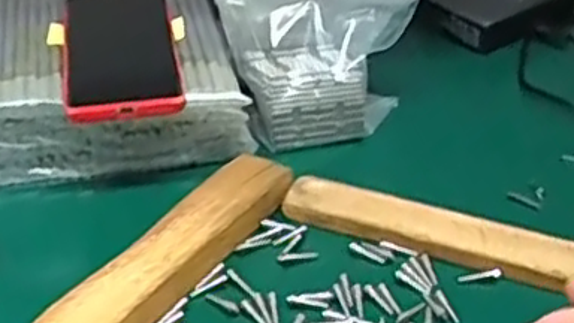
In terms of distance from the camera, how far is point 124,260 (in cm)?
53.0

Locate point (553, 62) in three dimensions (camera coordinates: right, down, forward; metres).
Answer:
(0.227, -0.085, 0.783)

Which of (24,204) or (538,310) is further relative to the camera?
(24,204)

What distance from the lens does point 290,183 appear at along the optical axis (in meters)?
0.609

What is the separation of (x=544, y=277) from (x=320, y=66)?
22.0 centimetres

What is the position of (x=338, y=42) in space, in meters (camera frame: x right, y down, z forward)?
(0.037, -0.086, 0.663)

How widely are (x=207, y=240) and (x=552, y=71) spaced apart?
370 mm

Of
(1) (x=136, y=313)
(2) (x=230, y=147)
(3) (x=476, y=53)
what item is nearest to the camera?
(1) (x=136, y=313)

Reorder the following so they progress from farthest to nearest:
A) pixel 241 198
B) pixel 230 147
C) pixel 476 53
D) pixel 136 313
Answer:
pixel 476 53
pixel 230 147
pixel 241 198
pixel 136 313

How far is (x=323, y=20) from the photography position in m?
0.658

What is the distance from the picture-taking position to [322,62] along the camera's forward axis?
65.7cm

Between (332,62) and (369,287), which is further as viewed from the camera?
(332,62)

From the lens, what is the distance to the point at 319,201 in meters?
0.598

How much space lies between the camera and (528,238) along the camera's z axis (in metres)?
0.567

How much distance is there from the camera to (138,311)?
19.90 inches

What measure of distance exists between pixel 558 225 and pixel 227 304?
0.232 meters

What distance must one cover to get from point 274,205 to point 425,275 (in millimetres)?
111

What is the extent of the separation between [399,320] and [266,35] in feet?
0.748

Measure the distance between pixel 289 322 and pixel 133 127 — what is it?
0.185m

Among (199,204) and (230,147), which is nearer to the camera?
(199,204)

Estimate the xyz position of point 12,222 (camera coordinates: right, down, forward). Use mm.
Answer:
(-188, 41, 624)

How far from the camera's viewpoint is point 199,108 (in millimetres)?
622

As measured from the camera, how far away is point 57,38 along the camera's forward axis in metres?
0.648
